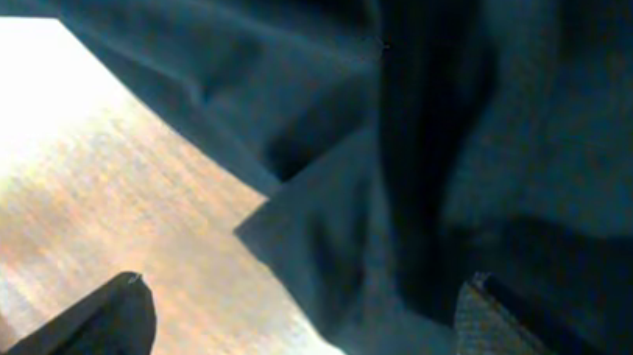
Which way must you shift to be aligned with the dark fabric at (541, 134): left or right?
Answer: Right
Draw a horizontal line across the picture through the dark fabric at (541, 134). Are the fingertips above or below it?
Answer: Below
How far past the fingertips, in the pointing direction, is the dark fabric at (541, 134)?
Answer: ~0.045 m
